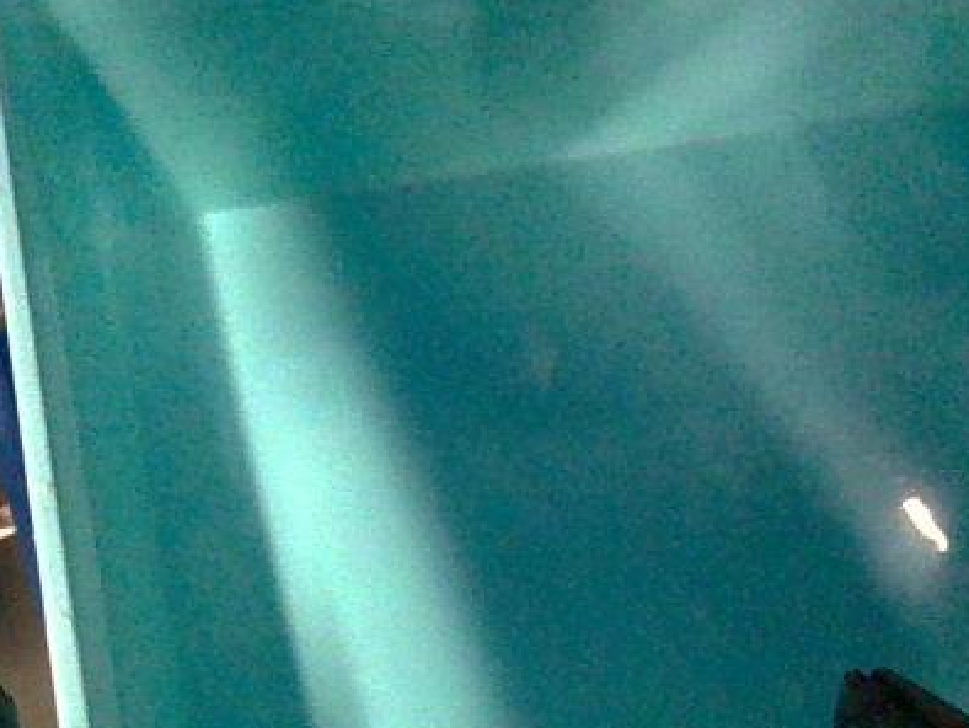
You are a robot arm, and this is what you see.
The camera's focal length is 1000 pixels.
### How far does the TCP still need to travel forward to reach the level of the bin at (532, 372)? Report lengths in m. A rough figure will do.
~0.18m

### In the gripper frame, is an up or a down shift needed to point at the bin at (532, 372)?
down

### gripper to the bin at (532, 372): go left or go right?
right

